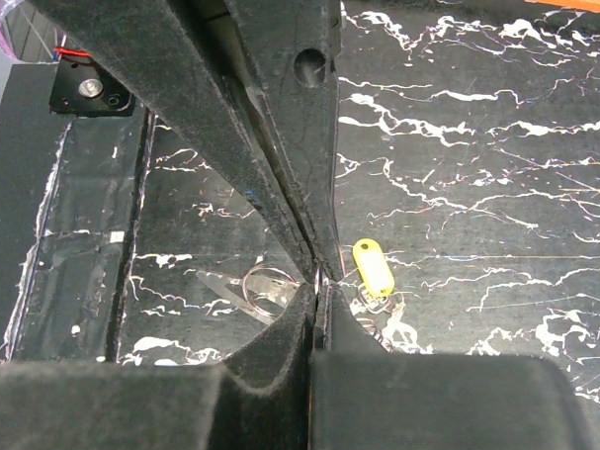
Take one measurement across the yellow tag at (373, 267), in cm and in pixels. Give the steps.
Real size: about 4.9 cm
Edge pixels: (362, 239), (384, 296)
Size in the image = sqrt((384 - 362)^2 + (296 - 239)^2) = 61 px
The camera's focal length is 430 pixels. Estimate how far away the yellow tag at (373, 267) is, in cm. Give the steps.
Distance from the camera = focal length * real size / size in the image = 430 * 4.9 / 61 = 34.5 cm
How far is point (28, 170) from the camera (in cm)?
35.0
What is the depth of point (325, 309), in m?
0.115
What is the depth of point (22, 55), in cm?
39.3
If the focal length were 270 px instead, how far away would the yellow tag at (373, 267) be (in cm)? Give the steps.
Distance from the camera = focal length * real size / size in the image = 270 * 4.9 / 61 = 21.7 cm
